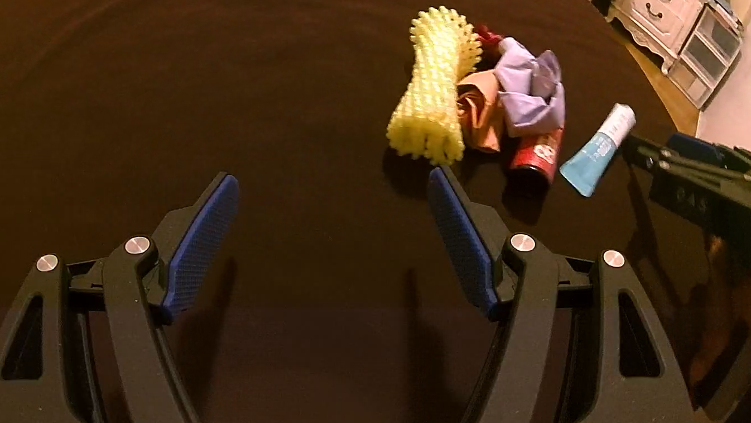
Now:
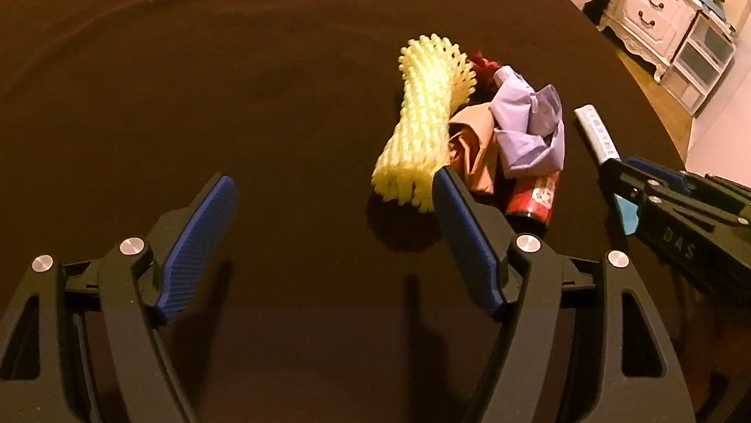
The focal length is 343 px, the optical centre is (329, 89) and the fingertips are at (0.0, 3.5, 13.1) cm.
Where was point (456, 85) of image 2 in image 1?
[463, 52]
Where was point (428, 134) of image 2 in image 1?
[438, 90]
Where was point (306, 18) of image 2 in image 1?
out of view
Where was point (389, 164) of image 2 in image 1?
[403, 116]
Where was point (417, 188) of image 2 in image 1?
[429, 140]
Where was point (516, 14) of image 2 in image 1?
out of view
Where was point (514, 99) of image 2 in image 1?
[516, 64]
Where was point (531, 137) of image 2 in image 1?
[533, 98]
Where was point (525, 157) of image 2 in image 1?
[527, 115]
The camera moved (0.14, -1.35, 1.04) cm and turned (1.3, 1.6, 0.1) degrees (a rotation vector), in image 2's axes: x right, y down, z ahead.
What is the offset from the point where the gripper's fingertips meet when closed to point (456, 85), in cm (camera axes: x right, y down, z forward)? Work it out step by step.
Same point in image 1: (463, 52)
Lens distortion: small
With the camera's turn undone = (463, 52) rotated by (-1.3, -1.6, -0.1) degrees = (452, 60)
Shift in y = 60 - 85 = -25 px
Pixels from centre = 60 - 89 = -29 px
Depth = (focal length * move down - pixels from centre * move ahead) / shift = (343 * (-1.35) - (-29) * 1.04) / (-25) = (-463.05 - (-30.16)) / (-25) = -432.89 / (-25) = 17.3 cm
Right of the camera ~ 6.7 cm
Down from the camera ~ -0.2 cm
Offset = (right, down, depth) - fingertips = (6.7, -0.2, 17.3) - (0.0, 3.5, 13.1) = (6.7, -3.7, 4.2) cm
If I closed now, would that point be between the fingertips? no
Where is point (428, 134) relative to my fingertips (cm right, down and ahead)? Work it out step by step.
Same point in image 1: (438, 90)
Lens distortion: small
With the camera's turn undone = (438, 90) rotated by (-1.3, -1.6, -0.1) degrees = (428, 98)
Shift in y = 98 - 134 = -36 px
Pixels from centre = 98 - 89 = 9 px
Depth = (focal length * move down - pixels from centre * move ahead) / shift = (343 * (-1.35) - 9 * 1.04) / (-36) = (-463.05 - 9.36) / (-36) = -472.41 / (-36) = 13.1 cm
Right of the camera = (x - centre x) * depth / focal length = (428 - 329) * 13.1 / 343 = 3.8 cm
Down from the camera = (y - centre y) * depth / focal length = (134 - 89) * 13.1 / 343 = 1.7 cm
Offset = (right, down, depth) - fingertips = (3.8, 1.7, 13.1) - (0.0, 3.5, 13.1) = (3.8, -1.8, 0.0) cm
If I closed now, would that point be between the fingertips? maybe
